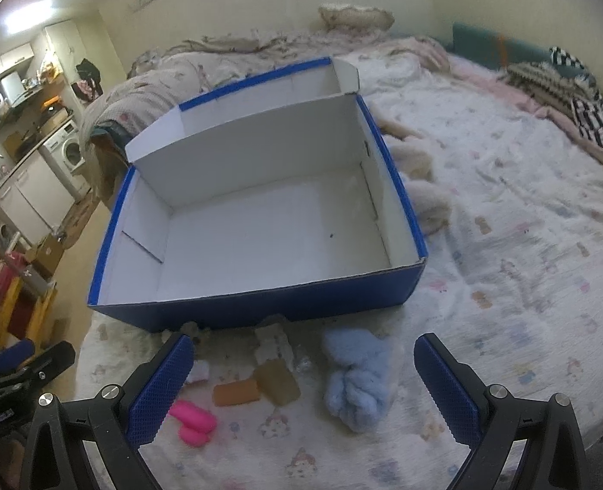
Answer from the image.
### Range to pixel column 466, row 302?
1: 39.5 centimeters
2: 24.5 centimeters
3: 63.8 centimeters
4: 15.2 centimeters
2

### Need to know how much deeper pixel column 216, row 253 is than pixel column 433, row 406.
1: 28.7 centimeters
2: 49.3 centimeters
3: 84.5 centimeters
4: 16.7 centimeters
4

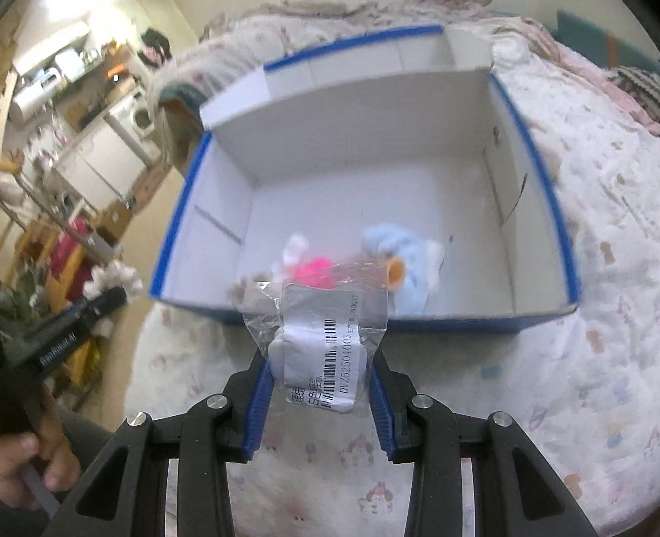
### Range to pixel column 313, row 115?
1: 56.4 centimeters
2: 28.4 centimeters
2

